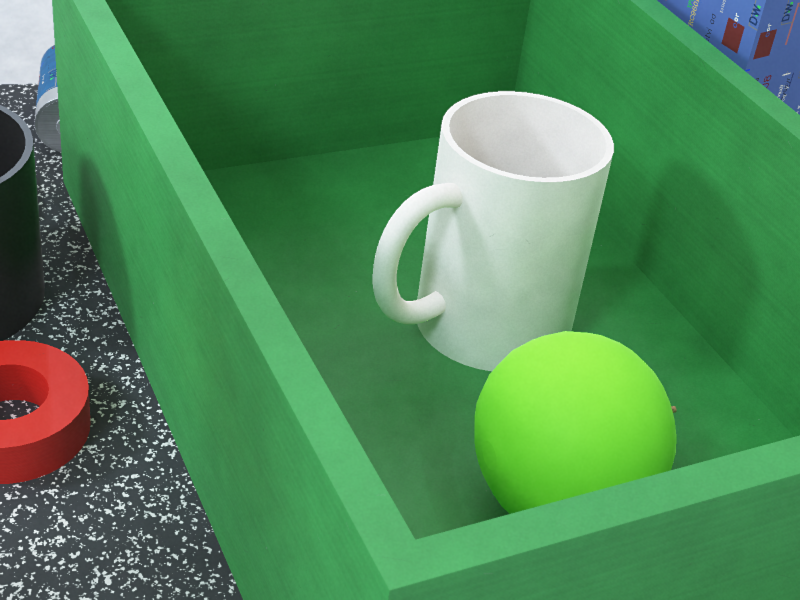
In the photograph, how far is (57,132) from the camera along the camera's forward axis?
673 millimetres

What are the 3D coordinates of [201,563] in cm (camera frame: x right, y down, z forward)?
(-7.2, 9.5, 47.8)

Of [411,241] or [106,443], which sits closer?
[106,443]

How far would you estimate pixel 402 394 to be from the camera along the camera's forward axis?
0.56 m

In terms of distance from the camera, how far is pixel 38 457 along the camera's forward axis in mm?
497

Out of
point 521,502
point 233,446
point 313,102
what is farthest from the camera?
point 313,102

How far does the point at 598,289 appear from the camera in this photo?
63.1 centimetres

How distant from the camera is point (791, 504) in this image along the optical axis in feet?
1.25

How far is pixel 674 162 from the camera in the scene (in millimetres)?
605

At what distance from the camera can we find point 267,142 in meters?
0.68

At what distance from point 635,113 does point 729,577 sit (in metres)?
0.29

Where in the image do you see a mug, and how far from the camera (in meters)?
[500, 226], 0.530 meters

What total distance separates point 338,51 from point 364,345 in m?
0.17

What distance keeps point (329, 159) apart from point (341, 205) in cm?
4.3

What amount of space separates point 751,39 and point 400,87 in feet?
0.61

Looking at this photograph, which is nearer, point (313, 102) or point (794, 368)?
point (794, 368)

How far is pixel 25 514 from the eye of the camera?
488 millimetres

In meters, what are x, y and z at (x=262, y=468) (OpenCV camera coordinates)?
(-0.043, 0.053, 0.412)
